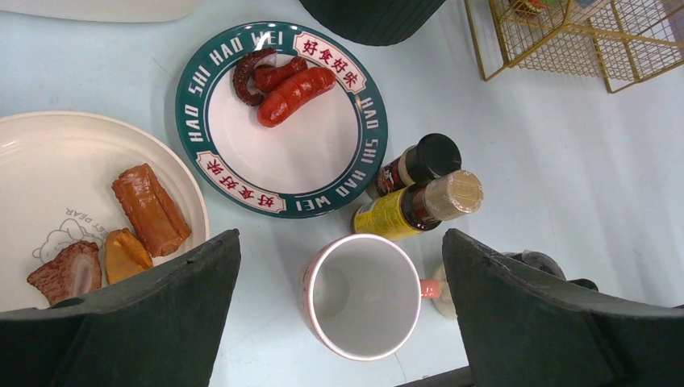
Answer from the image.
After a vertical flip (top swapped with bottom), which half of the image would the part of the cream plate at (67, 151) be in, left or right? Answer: left
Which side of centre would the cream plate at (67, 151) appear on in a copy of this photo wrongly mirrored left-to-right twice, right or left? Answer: left
